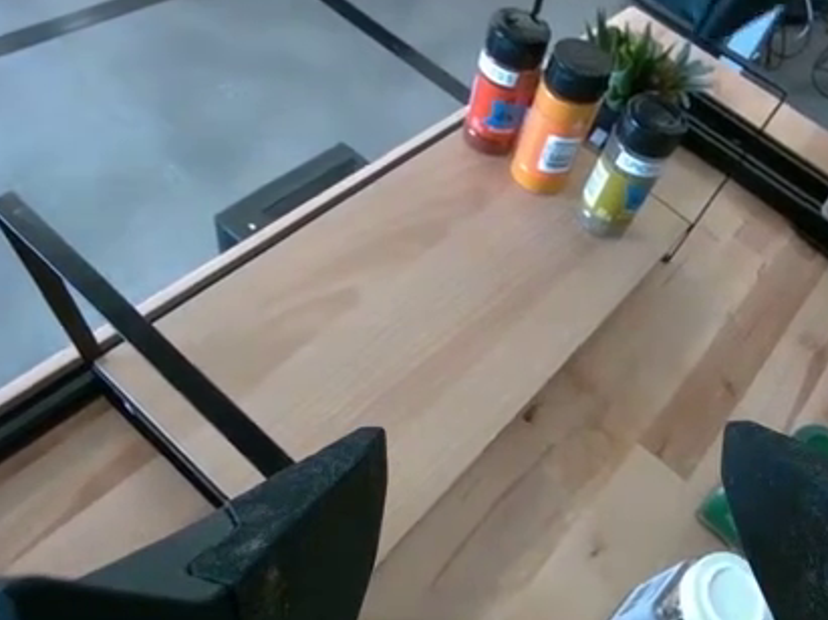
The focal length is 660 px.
Operator: Compute the lateral displacement of the dark-lidded jar at (641,143) from the center of the fingertips. (Unit: cm)
Robot: 9.2 right
Operator: How far ahead, along the approach direction, is the dark-lidded jar at (641,143) from the gripper fingers? (Unit: cm)
Robot: 35.9
Operator: Relative to the claw's center line in the wrist camera, how far up or down is the dark-lidded jar at (641,143)? (Unit: cm)
Robot: 3.0 up
